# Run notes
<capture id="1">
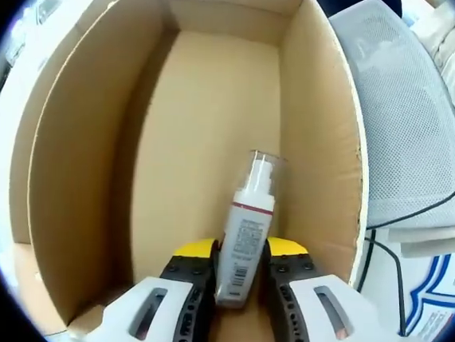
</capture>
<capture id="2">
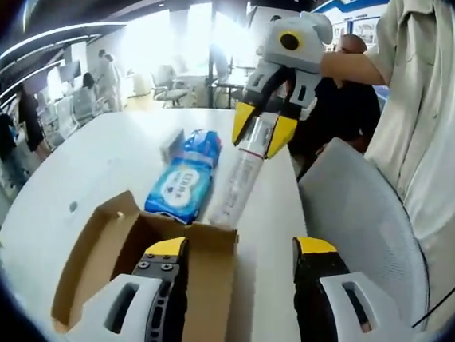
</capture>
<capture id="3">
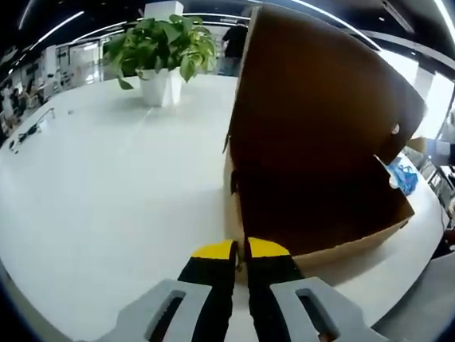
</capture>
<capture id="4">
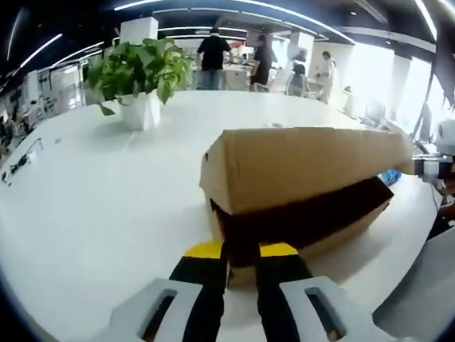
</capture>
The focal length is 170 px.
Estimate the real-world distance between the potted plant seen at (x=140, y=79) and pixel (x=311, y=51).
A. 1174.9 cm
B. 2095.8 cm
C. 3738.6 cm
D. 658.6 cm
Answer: D
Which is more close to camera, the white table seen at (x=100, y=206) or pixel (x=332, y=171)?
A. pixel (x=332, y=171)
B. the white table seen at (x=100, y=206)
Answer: A
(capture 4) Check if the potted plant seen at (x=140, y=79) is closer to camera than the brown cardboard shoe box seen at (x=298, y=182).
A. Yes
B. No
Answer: B
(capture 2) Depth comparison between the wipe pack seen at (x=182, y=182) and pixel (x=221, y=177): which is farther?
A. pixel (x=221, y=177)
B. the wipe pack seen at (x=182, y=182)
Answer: A
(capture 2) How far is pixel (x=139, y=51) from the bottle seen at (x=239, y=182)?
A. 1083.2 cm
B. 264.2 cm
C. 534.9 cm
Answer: C
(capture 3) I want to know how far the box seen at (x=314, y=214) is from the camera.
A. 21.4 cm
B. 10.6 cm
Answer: A
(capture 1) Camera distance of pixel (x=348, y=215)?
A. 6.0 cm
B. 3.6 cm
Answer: A
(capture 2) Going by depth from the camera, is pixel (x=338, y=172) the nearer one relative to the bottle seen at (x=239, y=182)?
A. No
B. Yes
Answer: A
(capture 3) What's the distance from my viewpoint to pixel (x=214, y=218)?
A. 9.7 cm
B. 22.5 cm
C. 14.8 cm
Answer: B
